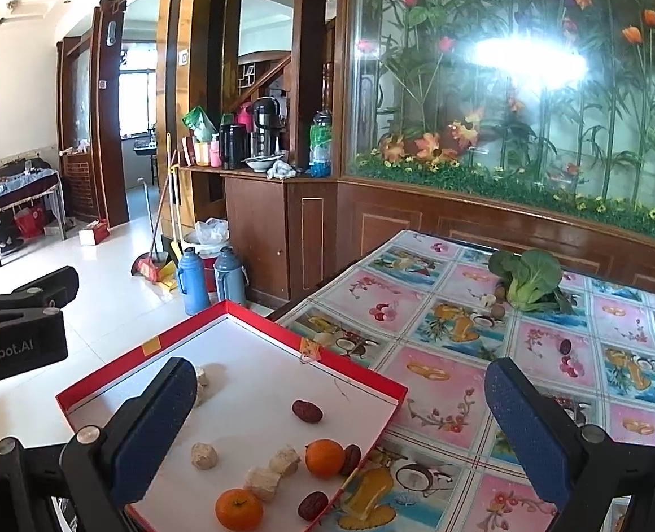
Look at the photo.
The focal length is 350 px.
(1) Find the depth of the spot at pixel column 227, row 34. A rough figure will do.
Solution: 182 cm
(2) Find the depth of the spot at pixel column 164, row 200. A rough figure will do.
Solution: 213 cm
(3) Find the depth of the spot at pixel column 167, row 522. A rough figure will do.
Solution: 20 cm
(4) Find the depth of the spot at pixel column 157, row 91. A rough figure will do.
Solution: 192 cm
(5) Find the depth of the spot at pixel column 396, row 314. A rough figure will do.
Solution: 50 cm
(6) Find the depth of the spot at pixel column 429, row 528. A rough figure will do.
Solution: 21 cm
